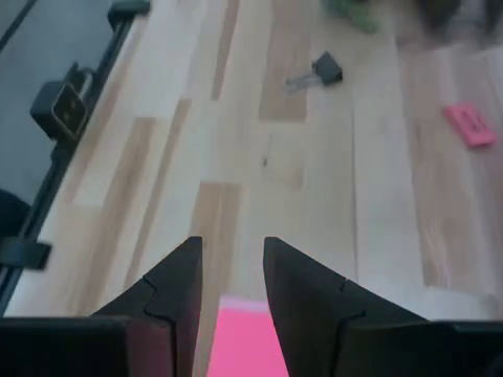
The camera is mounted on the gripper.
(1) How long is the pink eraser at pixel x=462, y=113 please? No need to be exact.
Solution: 4 cm.
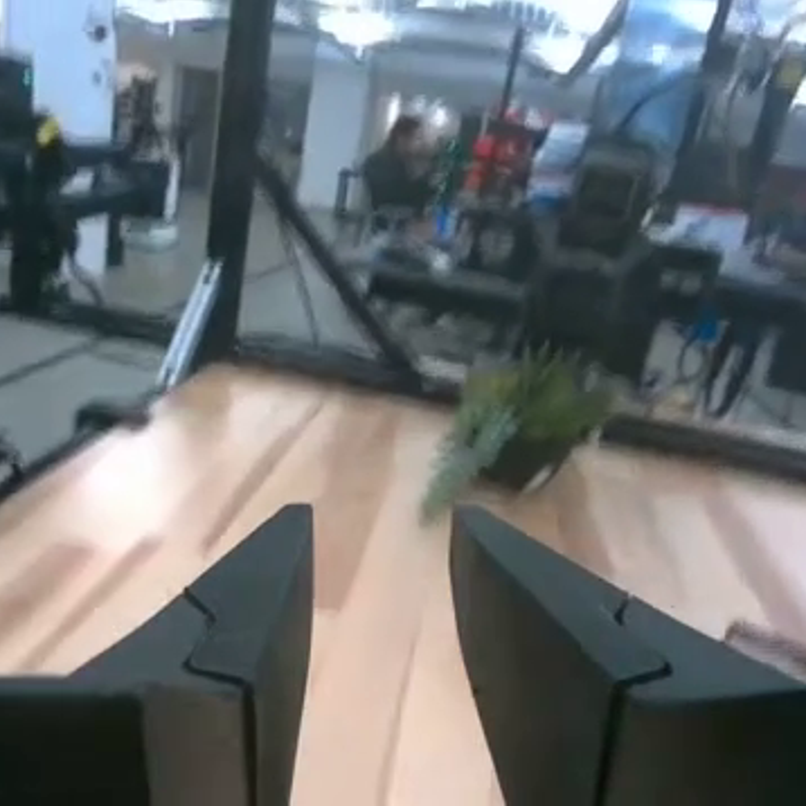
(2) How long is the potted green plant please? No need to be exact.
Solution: 15 cm.
